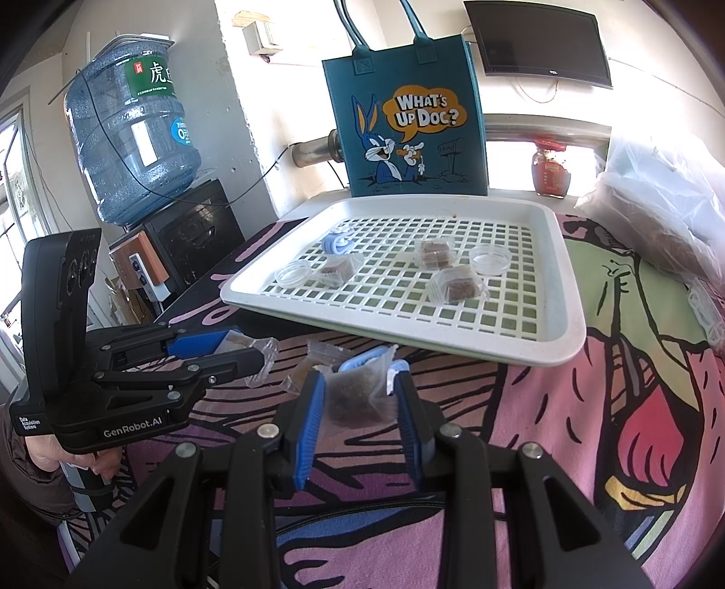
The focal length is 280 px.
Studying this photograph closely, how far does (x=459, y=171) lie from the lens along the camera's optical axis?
40.2cm

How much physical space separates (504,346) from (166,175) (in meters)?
0.562

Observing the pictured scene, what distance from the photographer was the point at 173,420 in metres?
0.101

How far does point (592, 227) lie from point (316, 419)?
399 millimetres

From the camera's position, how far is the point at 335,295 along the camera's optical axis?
0.251 meters

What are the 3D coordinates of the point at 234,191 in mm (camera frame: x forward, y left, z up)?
(562, 289, 265)

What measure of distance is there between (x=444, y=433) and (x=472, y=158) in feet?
1.435

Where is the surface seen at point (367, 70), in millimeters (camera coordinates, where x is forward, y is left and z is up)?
(350, -14, 403)

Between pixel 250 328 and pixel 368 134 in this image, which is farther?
pixel 368 134

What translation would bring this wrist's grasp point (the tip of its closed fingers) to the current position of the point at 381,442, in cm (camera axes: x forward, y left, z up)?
(1.6, -1.1, -4.1)

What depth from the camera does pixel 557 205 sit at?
358 millimetres

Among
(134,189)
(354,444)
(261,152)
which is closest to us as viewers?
(354,444)

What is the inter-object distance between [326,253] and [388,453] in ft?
0.790

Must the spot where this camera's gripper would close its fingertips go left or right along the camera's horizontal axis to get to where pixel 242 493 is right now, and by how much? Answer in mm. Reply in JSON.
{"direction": "left", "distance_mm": 29}

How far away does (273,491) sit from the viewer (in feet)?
0.212

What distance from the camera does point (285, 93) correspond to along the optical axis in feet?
1.666

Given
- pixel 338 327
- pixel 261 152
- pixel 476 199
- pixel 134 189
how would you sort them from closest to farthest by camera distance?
pixel 338 327
pixel 476 199
pixel 134 189
pixel 261 152

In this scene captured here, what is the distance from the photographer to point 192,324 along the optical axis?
0.958 feet

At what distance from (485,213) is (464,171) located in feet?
0.455

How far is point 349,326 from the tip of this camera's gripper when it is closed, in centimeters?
5.4

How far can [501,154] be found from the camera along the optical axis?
0.448m

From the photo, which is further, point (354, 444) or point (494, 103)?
point (494, 103)

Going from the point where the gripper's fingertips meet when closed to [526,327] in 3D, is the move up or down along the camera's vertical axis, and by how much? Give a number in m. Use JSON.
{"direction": "up", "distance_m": 0.021}

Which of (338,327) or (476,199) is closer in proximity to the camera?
(338,327)

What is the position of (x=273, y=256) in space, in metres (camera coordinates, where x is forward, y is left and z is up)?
(0.315, 0.101, 0.058)

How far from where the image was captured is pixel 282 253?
1.066 feet

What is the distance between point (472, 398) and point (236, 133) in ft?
2.021
